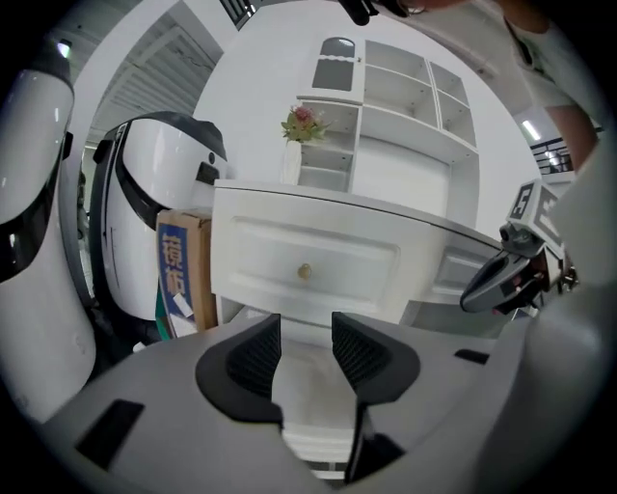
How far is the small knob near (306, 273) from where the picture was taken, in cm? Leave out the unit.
23.3

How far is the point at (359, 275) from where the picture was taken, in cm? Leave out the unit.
22.7

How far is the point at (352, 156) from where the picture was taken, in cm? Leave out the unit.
52.1

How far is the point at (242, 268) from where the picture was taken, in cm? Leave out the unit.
25.1

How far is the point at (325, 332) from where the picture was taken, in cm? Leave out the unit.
26.5

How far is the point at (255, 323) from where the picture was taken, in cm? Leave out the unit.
7.9

